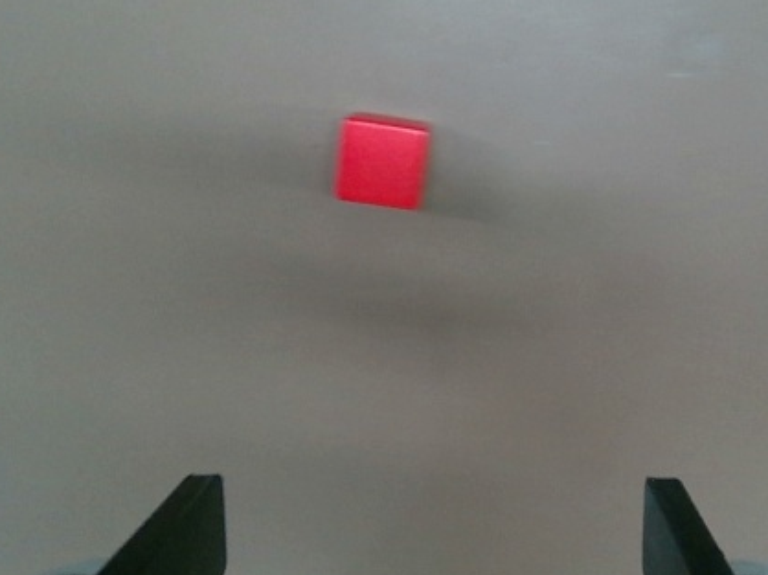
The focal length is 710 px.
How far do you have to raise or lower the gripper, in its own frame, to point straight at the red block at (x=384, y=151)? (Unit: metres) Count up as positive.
0.083
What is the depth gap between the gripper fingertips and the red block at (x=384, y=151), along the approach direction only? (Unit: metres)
0.267
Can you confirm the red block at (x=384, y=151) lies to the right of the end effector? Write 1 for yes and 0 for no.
0
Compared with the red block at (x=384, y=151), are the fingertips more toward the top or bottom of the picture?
bottom
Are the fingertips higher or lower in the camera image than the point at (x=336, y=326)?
lower
